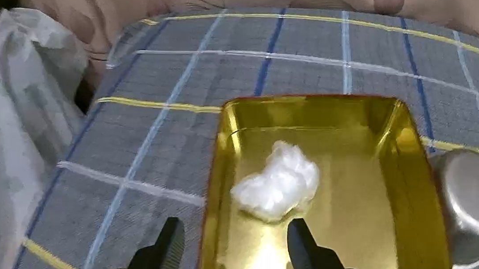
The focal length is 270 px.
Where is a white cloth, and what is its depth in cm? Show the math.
Pixel: (287, 184)
Edge pixels: (253, 214), (306, 157)
Size in pixels = sqrt((306 - 253)^2 + (214 - 157)^2) = 78 px
Real size ≈ 6.4 cm
Depth = focal length * real size / size in pixels = 270 * 6.4 / 78 = 22.2 cm
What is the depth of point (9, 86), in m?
0.487
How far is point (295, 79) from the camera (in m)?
0.319
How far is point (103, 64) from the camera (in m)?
0.495
